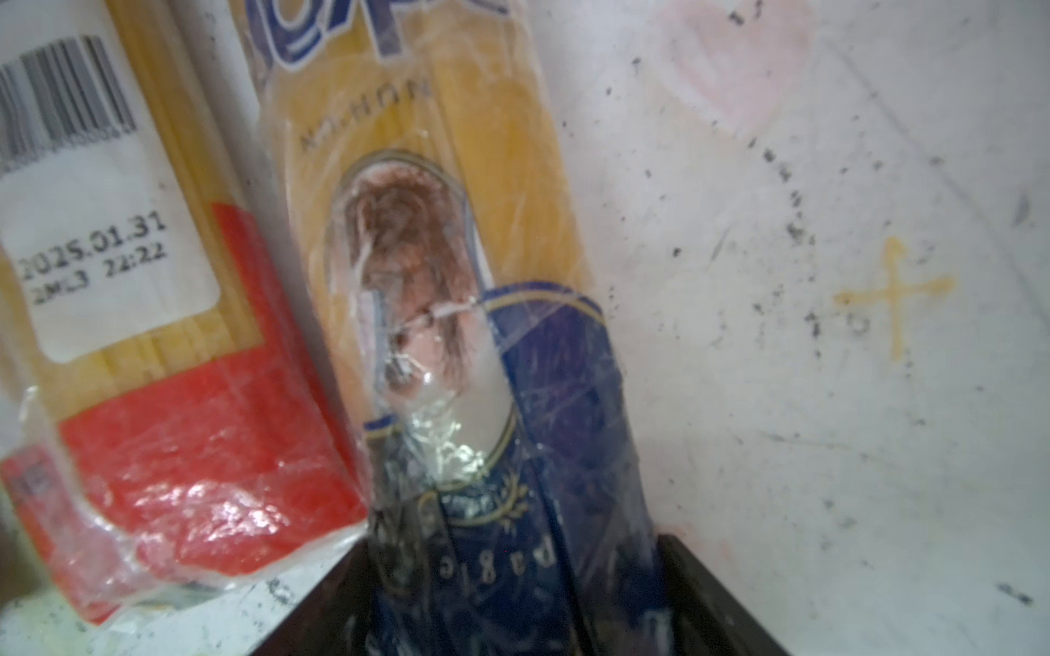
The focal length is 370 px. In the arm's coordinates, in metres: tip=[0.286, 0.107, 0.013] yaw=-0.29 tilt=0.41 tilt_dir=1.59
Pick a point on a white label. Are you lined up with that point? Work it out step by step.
White label: at (100, 240)
Where the gripper would land: (513, 542)
Offset right in the picture ≈ -0.083 m
Offset up in the picture ≈ 0.073 m
Picture right, in the arm's axes = (cos(yaw), sin(yaw)) = (cos(-0.29), sin(-0.29)) = (0.958, -0.286)
Picture up, in the arm's axes = (-sin(yaw), cos(yaw)) = (0.286, 0.958)
Move = offset right · picture right + offset up · picture up = -0.083 · (0.958, -0.286) + 0.073 · (0.286, 0.958) = (-0.059, 0.094) m
New position = tip + move = (0.286, 0.107) + (-0.059, 0.094) = (0.227, 0.201) m
Distance to move = √((-0.059)² + 0.094²) = 0.111 m
Lined up (within 0.02 m)? 0.111 ≥ 0.02, so no
